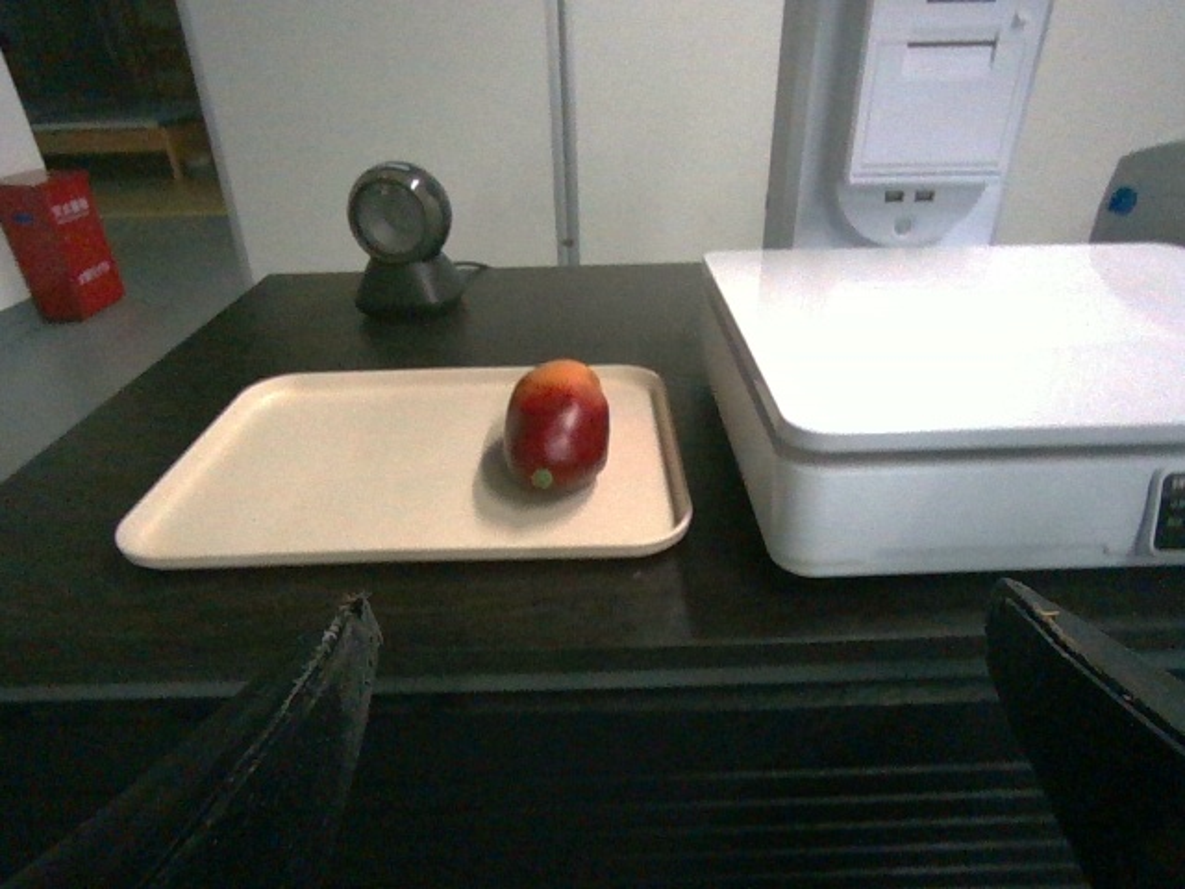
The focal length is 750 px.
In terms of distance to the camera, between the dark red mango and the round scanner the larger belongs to the round scanner.
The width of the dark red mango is 5.9 cm.
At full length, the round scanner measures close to 13.2 cm.
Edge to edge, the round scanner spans 8.5 cm.
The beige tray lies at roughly 46.4 cm from the camera.
